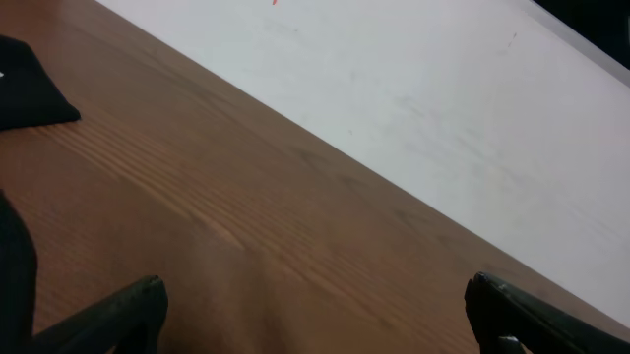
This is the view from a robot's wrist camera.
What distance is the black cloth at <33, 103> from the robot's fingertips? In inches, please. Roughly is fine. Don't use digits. Fourteen inches
